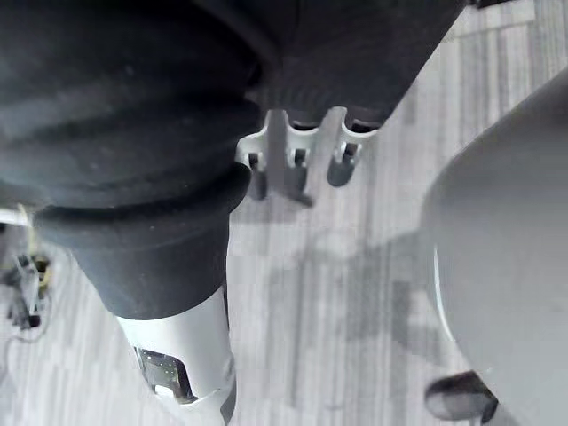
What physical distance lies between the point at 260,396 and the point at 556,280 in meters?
0.65

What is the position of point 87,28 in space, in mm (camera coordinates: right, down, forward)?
(-22, -23, 31)

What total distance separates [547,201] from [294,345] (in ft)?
1.96

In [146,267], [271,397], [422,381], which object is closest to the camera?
[146,267]

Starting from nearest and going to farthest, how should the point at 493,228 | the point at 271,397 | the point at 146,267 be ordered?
the point at 146,267, the point at 493,228, the point at 271,397

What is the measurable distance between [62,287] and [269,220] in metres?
0.89

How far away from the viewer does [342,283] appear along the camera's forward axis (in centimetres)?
58.3

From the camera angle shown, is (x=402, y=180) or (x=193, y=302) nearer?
(x=193, y=302)

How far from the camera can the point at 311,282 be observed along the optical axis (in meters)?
0.61

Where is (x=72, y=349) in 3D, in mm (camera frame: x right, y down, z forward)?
(-706, 438, 920)

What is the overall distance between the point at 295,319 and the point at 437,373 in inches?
11.34

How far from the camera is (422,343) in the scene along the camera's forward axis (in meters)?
0.52

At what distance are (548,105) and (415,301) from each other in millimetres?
516

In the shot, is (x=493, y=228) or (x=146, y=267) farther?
(x=493, y=228)

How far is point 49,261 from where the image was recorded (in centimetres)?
108.0

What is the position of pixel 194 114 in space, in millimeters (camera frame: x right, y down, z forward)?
(-13, -17, 43)

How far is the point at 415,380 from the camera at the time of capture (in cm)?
50.7

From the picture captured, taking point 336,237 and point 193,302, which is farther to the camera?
point 336,237

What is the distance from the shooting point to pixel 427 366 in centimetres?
50.6

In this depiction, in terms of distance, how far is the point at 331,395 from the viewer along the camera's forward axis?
0.56 metres

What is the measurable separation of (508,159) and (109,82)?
0.375 ft

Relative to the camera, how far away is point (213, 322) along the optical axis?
93 millimetres

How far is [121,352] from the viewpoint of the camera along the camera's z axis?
822 mm
